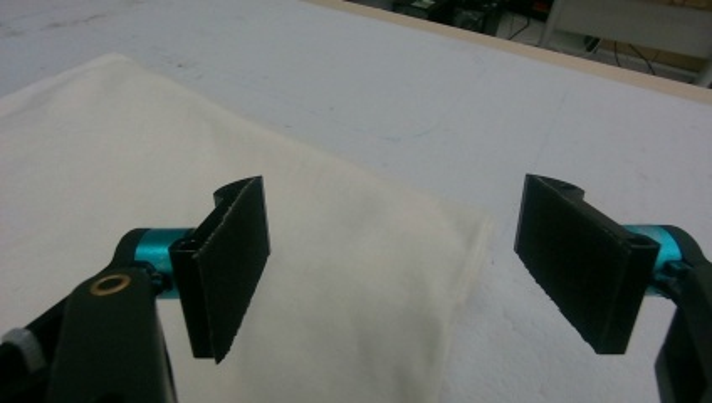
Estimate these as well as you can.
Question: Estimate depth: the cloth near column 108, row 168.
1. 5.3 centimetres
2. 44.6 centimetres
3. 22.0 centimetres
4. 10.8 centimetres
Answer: 3. 22.0 centimetres

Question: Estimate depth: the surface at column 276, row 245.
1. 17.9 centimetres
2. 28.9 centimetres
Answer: 1. 17.9 centimetres

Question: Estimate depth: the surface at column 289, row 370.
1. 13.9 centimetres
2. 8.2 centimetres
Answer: 1. 13.9 centimetres

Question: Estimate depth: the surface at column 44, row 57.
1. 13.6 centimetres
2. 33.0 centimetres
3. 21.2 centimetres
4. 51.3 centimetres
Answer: 2. 33.0 centimetres

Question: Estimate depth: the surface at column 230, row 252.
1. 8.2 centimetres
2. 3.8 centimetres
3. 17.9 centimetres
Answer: 1. 8.2 centimetres

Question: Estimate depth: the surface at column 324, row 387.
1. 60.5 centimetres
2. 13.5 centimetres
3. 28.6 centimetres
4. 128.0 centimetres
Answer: 2. 13.5 centimetres

